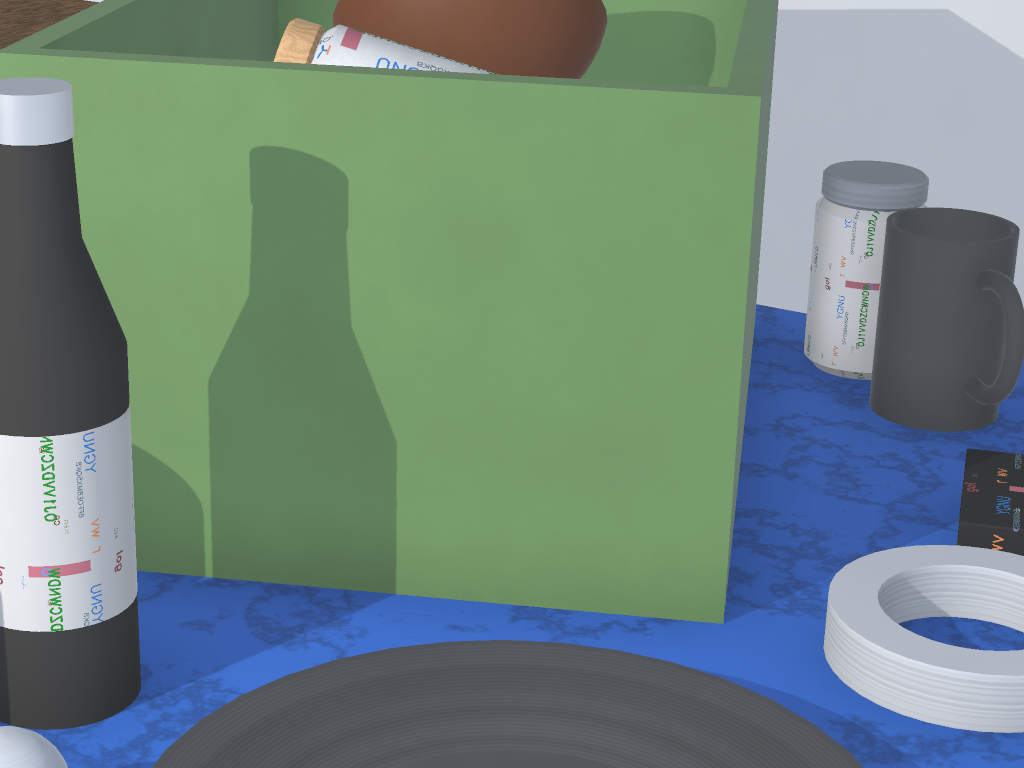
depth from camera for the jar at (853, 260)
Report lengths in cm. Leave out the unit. 108.3
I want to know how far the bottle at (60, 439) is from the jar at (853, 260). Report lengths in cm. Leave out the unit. 52.4
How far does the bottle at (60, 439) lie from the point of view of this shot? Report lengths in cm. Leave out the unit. 69.4
